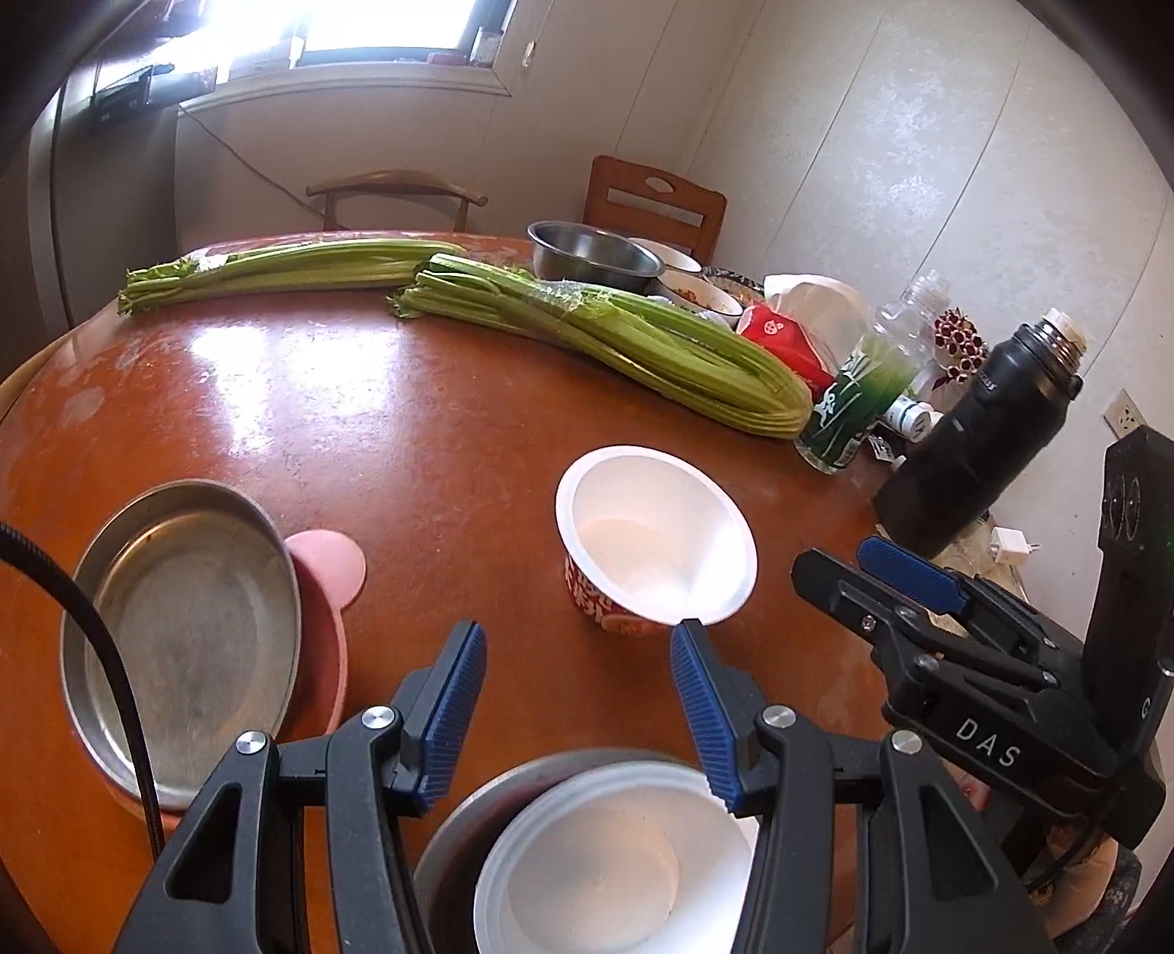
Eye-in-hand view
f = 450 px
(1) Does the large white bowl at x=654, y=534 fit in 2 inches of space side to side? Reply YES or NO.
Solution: NO
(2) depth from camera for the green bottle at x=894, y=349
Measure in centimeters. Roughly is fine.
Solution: 30
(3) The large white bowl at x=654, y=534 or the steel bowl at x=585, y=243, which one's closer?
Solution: large white bowl
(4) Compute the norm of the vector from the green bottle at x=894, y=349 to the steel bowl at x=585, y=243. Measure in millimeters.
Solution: 379
